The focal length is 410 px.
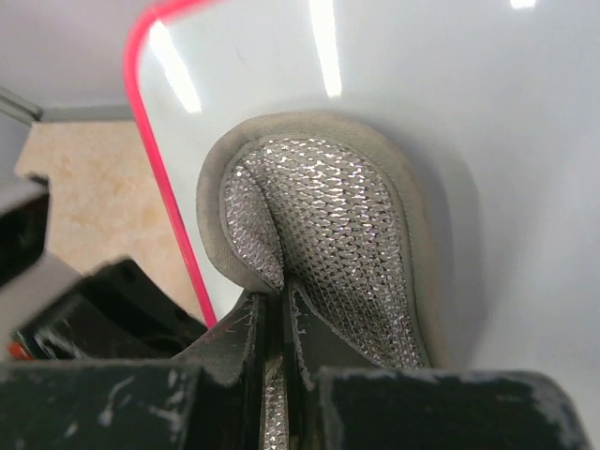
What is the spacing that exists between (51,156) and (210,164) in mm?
552

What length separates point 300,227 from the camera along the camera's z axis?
12.5cm

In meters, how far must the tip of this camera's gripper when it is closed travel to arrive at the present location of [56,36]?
0.423

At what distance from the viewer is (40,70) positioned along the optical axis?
50.6cm

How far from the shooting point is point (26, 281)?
0.169 metres

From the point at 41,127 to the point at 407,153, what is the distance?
0.653m

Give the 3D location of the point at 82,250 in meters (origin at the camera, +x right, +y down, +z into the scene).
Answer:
(-0.257, 0.030, 0.467)

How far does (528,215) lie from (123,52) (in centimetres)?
42.7

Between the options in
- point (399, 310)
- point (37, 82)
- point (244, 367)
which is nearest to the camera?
point (244, 367)

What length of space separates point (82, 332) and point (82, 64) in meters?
0.416

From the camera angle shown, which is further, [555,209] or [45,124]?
[45,124]

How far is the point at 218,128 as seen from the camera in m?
0.135

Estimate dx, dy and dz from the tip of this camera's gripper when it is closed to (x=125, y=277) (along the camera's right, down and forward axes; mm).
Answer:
(-75, 3, 41)

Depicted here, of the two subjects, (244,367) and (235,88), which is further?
(235,88)

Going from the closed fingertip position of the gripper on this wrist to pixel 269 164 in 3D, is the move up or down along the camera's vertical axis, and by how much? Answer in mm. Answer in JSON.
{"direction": "up", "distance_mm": 40}

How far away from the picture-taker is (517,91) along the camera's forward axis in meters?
0.099

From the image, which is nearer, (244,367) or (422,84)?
(244,367)

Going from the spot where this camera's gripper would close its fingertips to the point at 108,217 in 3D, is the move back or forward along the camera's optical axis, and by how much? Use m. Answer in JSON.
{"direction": "forward", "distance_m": 0.314}

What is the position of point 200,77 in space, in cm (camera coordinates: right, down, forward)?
(-3.3, -4.8, 13.1)

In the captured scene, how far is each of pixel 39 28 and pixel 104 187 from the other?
17.7 centimetres

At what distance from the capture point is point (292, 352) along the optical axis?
82 mm

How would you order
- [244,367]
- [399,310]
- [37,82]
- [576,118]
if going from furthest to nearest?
[37,82] > [399,310] > [576,118] > [244,367]

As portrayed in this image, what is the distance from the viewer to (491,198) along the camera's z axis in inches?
4.48

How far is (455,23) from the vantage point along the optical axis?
9.8 cm

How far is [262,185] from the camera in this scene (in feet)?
0.410

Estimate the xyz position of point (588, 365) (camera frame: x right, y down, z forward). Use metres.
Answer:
(0.082, 0.040, 0.115)
